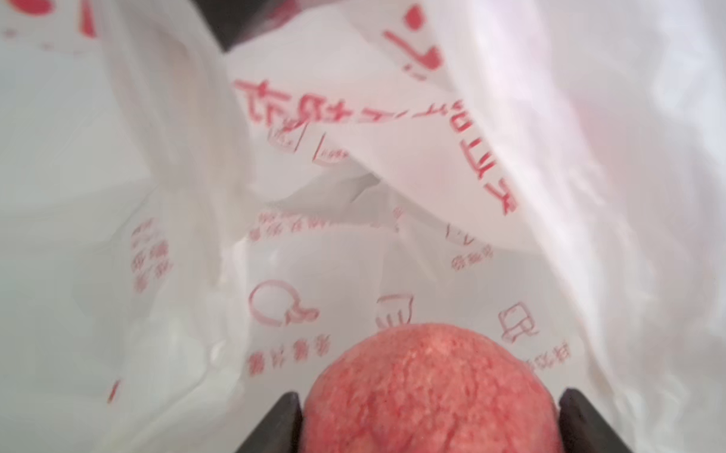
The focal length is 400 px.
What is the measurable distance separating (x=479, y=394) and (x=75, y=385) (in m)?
0.211

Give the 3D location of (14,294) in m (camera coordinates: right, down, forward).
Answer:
(-0.167, 0.029, 0.225)

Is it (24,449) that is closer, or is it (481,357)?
(481,357)

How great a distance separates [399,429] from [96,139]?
0.227m

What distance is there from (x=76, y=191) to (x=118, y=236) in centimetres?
3.2

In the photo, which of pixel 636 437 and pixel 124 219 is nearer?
pixel 636 437

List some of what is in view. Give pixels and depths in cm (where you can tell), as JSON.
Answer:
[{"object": "bag", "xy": [661, 131]}, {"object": "peach", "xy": [429, 440], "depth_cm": 7.5}]

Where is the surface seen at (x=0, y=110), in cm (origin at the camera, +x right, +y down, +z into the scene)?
(-19.1, -6.0, 23.7)

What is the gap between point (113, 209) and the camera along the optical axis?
226 mm

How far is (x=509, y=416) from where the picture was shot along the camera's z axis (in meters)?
0.079

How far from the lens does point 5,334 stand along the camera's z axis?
0.222 meters

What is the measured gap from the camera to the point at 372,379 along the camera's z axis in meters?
0.085

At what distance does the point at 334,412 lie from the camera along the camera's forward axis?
86 millimetres

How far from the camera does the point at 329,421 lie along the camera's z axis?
8.6cm

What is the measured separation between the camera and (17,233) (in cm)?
22.8

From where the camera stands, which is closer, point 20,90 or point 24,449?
point 24,449

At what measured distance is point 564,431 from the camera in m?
0.089
